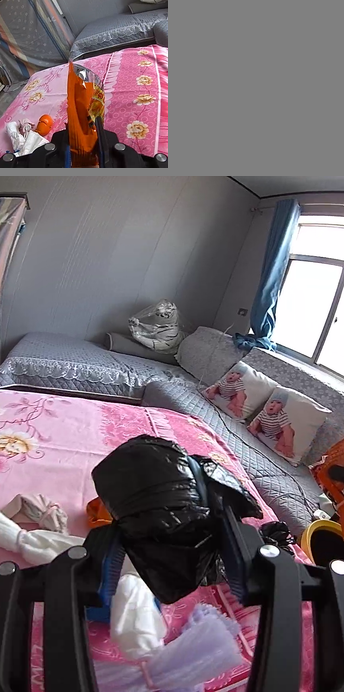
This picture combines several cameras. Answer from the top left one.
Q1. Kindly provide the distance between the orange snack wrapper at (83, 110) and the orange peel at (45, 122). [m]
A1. They're about 0.32 m apart.

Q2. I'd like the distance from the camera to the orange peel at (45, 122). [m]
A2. It's roughly 0.38 m from the lens.

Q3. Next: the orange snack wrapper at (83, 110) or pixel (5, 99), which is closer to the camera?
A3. The orange snack wrapper at (83, 110), it seems.

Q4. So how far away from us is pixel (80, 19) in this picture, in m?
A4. Looks like 2.27 m.

